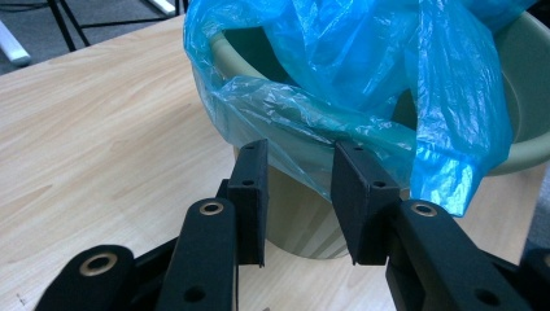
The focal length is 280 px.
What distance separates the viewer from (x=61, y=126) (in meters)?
0.325

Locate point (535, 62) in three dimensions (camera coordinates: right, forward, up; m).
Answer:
(0.191, 0.206, 0.068)

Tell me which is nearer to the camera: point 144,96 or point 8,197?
point 8,197

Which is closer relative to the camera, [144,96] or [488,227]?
[488,227]

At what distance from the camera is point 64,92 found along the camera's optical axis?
0.356 meters

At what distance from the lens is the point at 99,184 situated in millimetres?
288

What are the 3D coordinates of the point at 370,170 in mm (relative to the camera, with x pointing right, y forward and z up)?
(28, 82, -4)

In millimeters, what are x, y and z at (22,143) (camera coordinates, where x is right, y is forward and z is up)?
(-276, 306, 14)

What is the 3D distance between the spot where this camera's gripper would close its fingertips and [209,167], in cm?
22.1

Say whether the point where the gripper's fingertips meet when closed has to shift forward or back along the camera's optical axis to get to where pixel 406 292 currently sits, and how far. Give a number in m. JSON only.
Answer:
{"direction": "back", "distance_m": 0.047}

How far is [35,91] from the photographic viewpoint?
13.85 inches

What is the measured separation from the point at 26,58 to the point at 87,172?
4.379 ft

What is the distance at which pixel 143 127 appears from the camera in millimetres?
340

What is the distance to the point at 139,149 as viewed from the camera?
321mm

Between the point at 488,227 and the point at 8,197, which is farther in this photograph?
the point at 488,227

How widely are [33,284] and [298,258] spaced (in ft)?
0.739

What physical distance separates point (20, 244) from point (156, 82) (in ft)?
0.783

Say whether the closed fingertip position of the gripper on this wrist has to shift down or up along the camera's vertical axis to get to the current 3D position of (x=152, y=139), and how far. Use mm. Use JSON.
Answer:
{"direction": "up", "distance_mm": 27}

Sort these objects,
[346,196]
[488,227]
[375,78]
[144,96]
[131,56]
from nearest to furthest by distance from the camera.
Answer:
1. [346,196]
2. [375,78]
3. [488,227]
4. [144,96]
5. [131,56]

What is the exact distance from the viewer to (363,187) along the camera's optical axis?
0.076 metres

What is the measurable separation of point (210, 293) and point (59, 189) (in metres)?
0.310

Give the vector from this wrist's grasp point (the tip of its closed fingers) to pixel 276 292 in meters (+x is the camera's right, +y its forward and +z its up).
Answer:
(-0.008, 0.137, -0.114)

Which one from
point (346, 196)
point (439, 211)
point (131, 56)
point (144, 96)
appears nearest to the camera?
point (439, 211)

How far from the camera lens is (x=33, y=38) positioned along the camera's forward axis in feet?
4.389

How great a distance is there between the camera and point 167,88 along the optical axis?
38.6cm

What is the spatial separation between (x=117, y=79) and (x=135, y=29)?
51.38 inches

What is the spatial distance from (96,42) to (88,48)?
1182 millimetres
